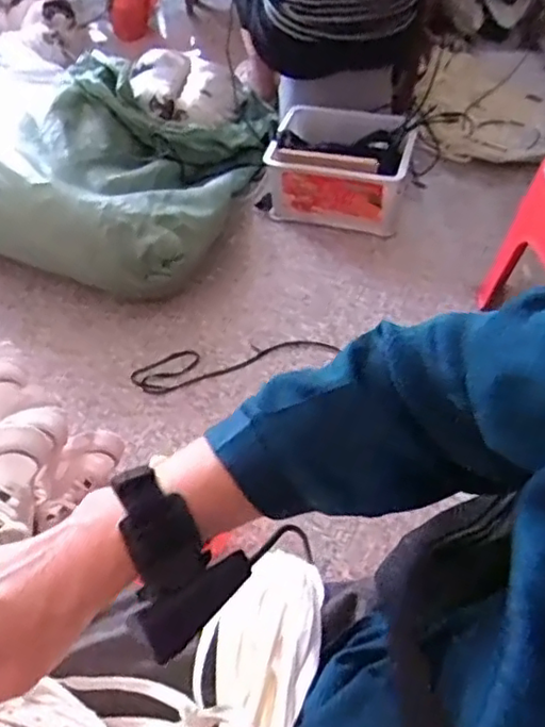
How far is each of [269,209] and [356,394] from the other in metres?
1.146

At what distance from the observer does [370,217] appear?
137.3cm

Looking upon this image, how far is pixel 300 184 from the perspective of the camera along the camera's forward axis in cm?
135.0

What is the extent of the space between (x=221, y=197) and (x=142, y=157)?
0.852 feet

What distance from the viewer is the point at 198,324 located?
121.5 centimetres

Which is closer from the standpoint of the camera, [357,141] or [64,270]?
[64,270]

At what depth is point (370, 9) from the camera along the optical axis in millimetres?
1415

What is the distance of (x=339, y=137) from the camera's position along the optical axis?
4.754 feet

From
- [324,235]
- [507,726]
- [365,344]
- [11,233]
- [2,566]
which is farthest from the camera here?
[324,235]

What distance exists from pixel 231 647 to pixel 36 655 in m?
0.174

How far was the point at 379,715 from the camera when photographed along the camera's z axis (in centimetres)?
36.1

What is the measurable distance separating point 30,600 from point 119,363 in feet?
2.938

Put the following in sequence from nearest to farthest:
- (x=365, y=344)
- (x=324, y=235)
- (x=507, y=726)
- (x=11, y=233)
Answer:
(x=507, y=726) < (x=365, y=344) < (x=11, y=233) < (x=324, y=235)

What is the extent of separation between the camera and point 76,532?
1.092 feet

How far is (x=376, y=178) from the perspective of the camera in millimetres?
1316

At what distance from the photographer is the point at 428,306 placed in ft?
4.128

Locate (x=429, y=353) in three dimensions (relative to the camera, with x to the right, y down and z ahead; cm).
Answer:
(8.5, -0.6, 35.9)

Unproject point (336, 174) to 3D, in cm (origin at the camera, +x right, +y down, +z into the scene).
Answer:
(13.1, -38.7, 132.0)

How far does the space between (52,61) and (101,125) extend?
60.2 centimetres

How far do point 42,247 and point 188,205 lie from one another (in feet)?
0.962

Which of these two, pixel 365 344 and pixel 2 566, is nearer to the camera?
pixel 2 566

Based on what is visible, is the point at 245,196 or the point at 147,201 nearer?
the point at 147,201

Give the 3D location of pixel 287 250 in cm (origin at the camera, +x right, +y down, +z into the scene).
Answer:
(3.2, -23.9, 137.1)
